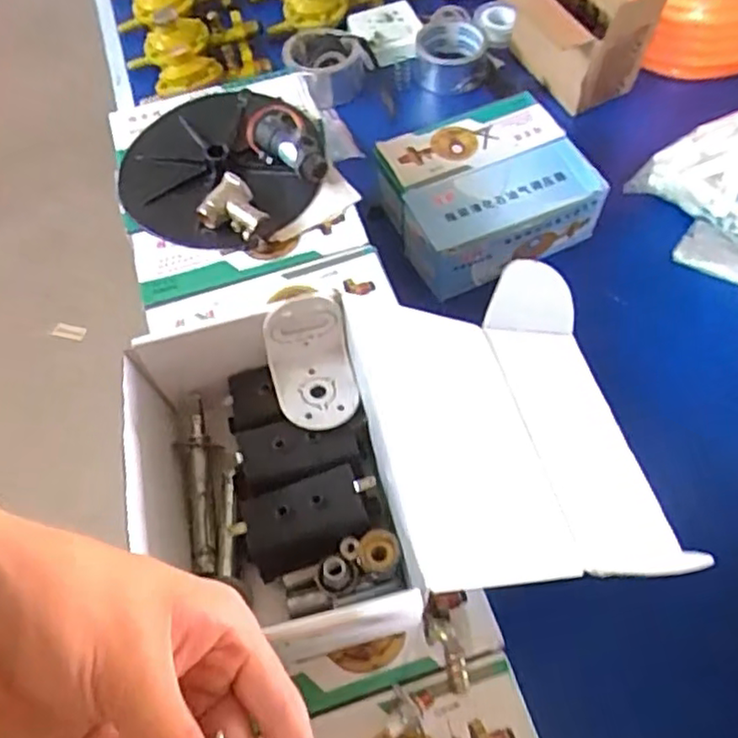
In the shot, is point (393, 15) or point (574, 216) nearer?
point (574, 216)

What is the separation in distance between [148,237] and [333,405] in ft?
0.79

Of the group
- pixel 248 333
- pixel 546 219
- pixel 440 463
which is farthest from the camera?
pixel 546 219

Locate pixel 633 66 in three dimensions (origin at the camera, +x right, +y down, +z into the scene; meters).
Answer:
(0.313, -0.359, 0.795)

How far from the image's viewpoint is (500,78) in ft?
2.92

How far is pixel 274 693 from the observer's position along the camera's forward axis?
25.3cm

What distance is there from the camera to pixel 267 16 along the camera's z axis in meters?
1.00

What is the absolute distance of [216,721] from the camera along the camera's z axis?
0.25 meters

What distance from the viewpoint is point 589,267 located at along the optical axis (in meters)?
0.72

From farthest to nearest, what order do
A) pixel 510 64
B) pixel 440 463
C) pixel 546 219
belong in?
1. pixel 510 64
2. pixel 546 219
3. pixel 440 463

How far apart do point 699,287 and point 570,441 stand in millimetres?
287

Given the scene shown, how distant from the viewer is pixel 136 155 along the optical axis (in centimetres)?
58.2

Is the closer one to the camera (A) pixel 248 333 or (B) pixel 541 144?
(A) pixel 248 333

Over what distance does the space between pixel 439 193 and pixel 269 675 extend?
1.655 ft

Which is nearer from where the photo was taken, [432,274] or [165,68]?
[432,274]

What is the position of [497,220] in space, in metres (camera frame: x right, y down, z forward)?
(0.122, -0.141, 0.639)

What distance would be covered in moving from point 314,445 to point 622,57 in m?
0.65

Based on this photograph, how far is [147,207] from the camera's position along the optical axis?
0.55 m

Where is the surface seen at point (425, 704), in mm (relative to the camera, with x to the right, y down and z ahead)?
(30, 178, 356)

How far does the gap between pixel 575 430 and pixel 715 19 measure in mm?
586

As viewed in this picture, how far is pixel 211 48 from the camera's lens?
86.7 cm

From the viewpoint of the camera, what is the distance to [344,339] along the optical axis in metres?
0.41

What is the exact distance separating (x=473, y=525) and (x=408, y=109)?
58.6 cm
